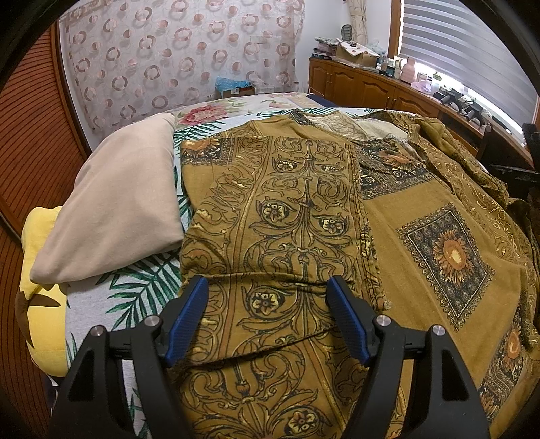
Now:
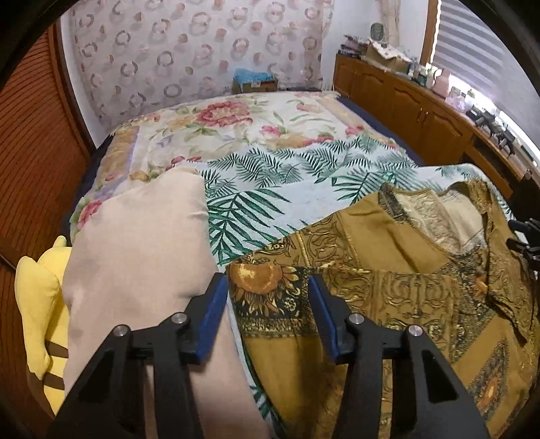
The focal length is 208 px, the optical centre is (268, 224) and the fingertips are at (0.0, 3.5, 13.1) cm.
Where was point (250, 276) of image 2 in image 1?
[191, 144]
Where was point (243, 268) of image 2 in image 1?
[188, 141]
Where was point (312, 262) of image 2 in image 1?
[230, 137]
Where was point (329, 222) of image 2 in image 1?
[245, 125]
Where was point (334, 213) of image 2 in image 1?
[250, 121]
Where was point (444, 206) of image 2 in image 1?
[354, 120]
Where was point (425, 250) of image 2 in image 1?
[327, 136]
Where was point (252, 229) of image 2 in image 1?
[199, 135]
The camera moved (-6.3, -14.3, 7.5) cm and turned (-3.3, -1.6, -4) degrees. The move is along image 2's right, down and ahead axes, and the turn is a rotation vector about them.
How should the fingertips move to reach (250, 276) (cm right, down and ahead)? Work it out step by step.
In image 1: (191, 144)
Lens distortion: too large to triangulate
Depth ≈ 13.4 cm
Right of the camera ≈ -1.2 cm
Down from the camera ≈ 3.5 cm
From the fingertips = (right, down, depth) − fingertips = (-1.2, 3.5, 13.4) − (0.0, 3.5, 13.1) = (-1.2, 0.0, 0.3) cm
Between the fingers? yes
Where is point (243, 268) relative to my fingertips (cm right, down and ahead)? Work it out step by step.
In image 1: (188, 141)
Lens distortion: too large to triangulate
Depth ≈ 13.7 cm
Right of the camera = (x − centre x) × depth ÷ focal length = (243 − 268) × 13.7 ÷ 208 = -1.6 cm
Down from the camera = (y − centre y) × depth ÷ focal length = (268 − 224) × 13.7 ÷ 208 = 2.9 cm
From the fingertips = (right, down, depth) − fingertips = (-1.6, 2.9, 13.7) − (0.0, 3.5, 13.1) = (-1.6, -0.6, 0.6) cm
Between the fingers? maybe
